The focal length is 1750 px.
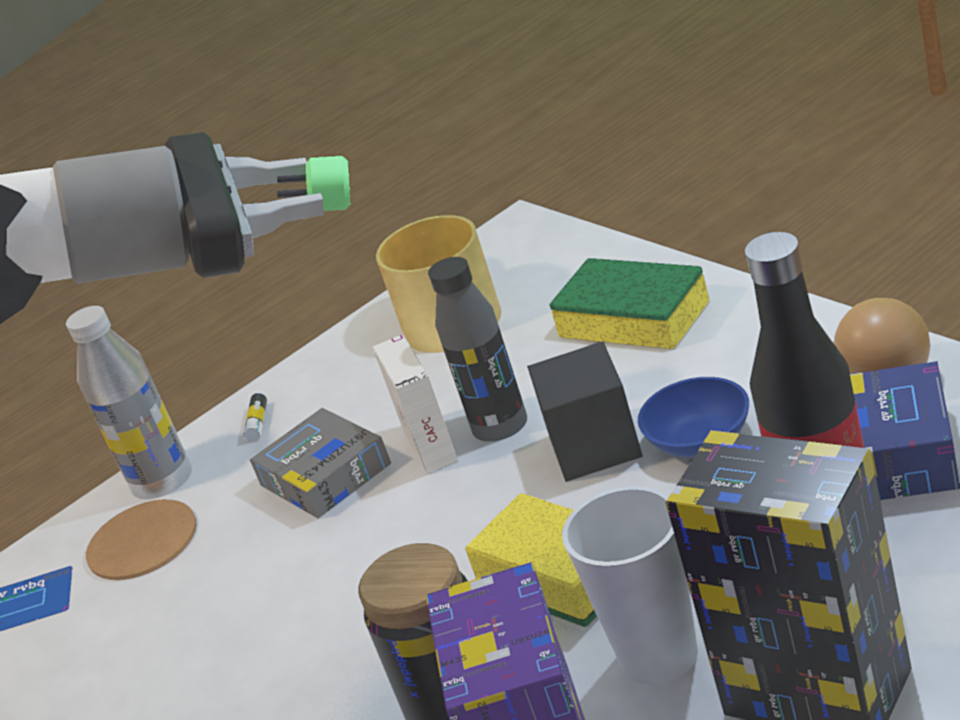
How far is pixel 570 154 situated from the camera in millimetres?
3100

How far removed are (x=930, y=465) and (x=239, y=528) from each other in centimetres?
51.2

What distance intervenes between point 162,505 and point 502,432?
10.83 inches

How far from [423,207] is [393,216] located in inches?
2.18

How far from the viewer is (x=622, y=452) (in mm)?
1252

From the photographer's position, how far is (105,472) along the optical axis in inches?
104.69

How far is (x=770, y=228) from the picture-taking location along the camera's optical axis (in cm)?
271.5

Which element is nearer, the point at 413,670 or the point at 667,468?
the point at 413,670

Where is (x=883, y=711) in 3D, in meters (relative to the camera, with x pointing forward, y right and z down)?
(0.987, 0.227, 0.198)

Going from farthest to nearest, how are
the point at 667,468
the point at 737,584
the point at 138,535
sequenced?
the point at 138,535, the point at 667,468, the point at 737,584

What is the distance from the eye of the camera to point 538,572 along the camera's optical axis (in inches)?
44.37

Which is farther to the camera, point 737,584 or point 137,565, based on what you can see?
point 137,565

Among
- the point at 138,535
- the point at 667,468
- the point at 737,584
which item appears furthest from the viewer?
the point at 138,535

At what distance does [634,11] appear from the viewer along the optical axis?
3536 mm

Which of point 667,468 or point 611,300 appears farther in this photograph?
point 611,300

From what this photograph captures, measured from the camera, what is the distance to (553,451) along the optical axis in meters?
1.29

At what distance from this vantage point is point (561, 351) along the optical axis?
1.40m

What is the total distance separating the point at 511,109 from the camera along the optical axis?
3.32 meters

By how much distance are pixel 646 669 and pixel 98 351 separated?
1.658 feet

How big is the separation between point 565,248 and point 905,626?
1.877 ft

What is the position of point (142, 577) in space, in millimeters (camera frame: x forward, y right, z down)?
(1303, -251, 162)

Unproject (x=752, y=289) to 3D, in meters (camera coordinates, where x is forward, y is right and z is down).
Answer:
(1.397, 0.217, -0.056)

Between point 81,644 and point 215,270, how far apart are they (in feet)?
1.26
